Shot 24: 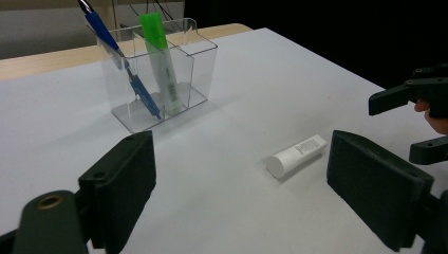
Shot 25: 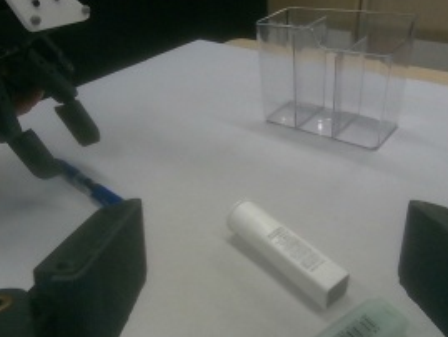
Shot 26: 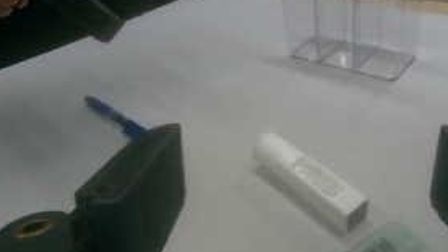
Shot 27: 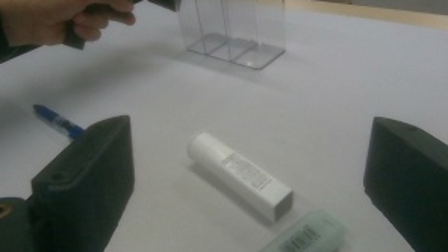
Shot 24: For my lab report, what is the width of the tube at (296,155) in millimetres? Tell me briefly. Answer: The true width of the tube at (296,155) is 22 millimetres.
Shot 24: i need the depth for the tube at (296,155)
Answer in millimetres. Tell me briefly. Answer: From the lens, the tube at (296,155) is about 266 millimetres away.
